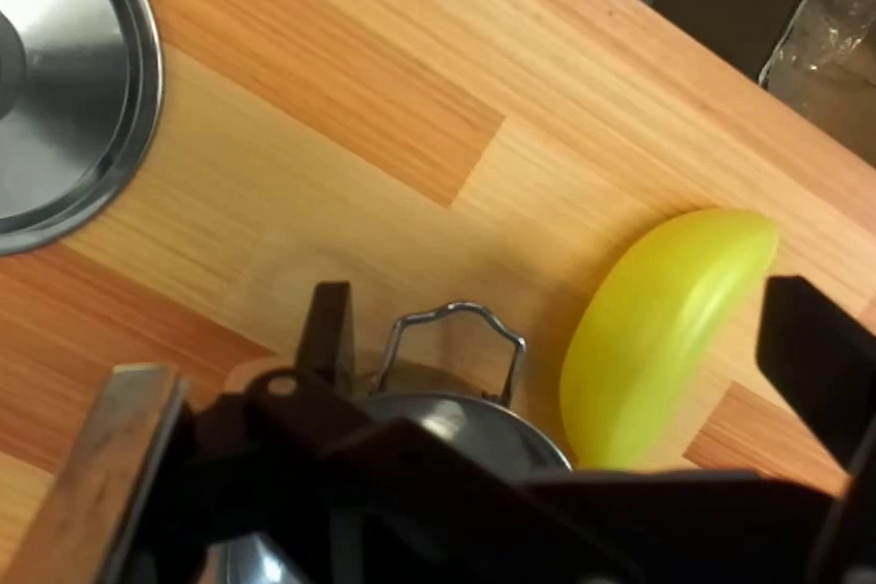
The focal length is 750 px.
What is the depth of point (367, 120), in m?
0.20
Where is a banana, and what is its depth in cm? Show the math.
Location: (657, 335)
Edge pixels: (597, 291), (703, 361)
Span in pixels = sqrt((703 - 597)^2 + (361 - 291)^2) = 127 px
True span: about 3.4 cm
Depth = focal length * true span / span in pixels = 750 * 3.4 / 127 = 20.1 cm
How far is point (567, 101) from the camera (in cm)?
21.1
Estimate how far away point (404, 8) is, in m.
0.20
